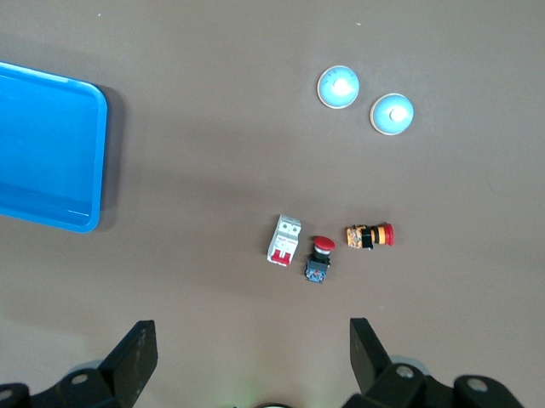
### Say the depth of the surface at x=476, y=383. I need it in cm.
9.5 centimetres

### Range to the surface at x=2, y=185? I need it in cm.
60.6 centimetres

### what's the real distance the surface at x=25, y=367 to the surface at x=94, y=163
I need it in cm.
52.0 centimetres

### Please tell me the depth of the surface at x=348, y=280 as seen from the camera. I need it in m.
0.615 metres

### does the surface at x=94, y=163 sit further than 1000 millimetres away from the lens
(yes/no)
No

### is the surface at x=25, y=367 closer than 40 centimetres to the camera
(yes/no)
No

